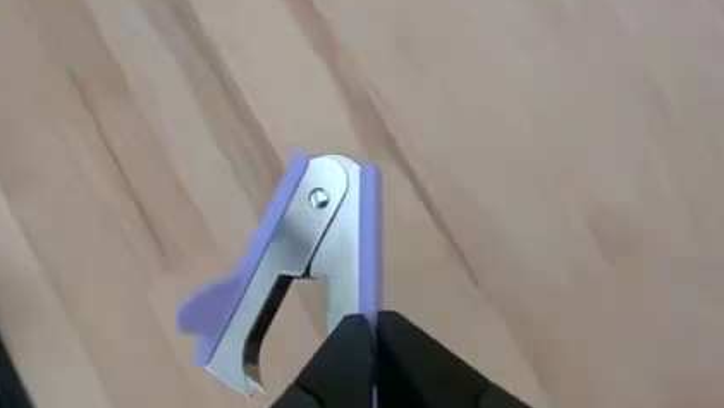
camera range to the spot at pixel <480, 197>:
23.2 cm
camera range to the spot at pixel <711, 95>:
21.6 cm
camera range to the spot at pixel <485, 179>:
23.1 cm
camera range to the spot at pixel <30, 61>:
27.4 cm
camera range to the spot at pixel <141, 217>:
26.2 cm
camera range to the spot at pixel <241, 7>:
25.1 cm
